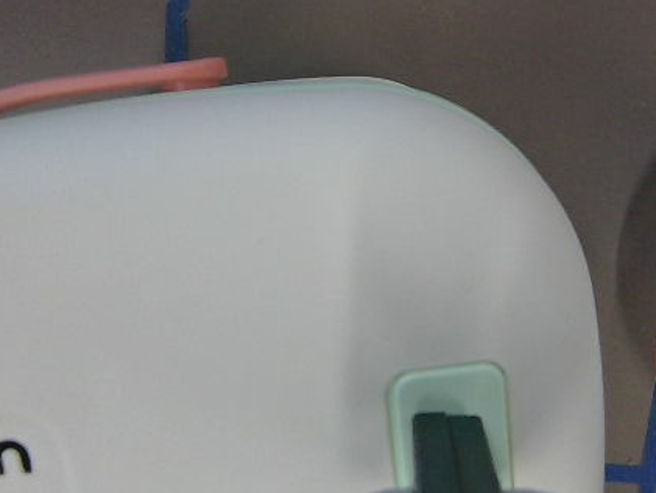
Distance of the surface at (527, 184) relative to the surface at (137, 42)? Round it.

22 centimeters

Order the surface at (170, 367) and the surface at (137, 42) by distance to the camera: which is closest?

the surface at (170, 367)

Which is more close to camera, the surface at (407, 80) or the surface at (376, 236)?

the surface at (376, 236)

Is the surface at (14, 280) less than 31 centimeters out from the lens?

yep

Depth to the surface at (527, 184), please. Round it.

16 centimeters

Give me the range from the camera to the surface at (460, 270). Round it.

16 centimeters

